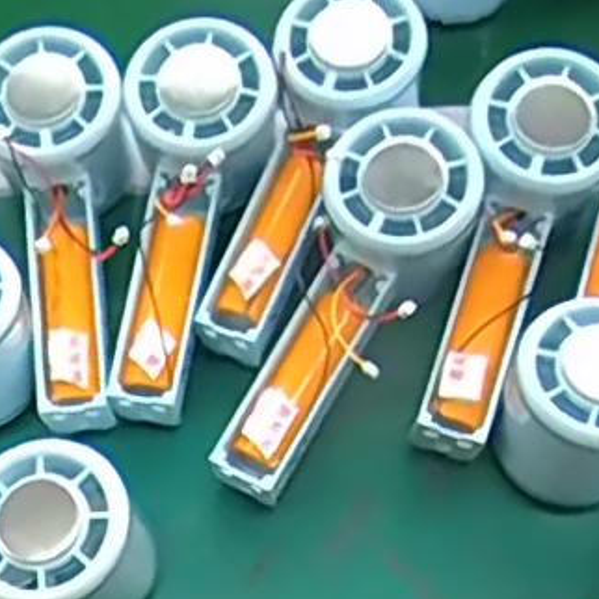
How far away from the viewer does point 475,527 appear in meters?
0.417

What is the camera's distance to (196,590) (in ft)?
1.335

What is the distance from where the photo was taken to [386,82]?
0.438 metres

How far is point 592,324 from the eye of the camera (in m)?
0.392

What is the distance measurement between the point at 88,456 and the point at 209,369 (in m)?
0.092

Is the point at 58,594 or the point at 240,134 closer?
the point at 58,594

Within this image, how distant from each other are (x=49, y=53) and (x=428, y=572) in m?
0.246

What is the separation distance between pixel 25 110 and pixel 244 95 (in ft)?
0.275

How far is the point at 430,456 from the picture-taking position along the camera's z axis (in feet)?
1.400

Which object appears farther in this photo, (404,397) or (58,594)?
(404,397)

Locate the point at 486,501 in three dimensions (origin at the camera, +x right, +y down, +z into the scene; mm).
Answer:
(72, 77, 422)

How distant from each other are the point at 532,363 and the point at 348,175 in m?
0.099

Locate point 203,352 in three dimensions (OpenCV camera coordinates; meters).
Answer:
(-0.039, 0.022, 0.447)

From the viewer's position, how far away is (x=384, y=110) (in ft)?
1.407

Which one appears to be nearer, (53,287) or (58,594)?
(58,594)

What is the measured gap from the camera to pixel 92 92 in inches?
17.17

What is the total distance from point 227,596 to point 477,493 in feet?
0.339

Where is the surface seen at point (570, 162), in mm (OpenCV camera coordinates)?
(100, -49, 427)

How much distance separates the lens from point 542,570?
1.352 ft

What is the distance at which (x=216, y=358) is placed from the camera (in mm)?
444

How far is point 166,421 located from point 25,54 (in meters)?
0.152
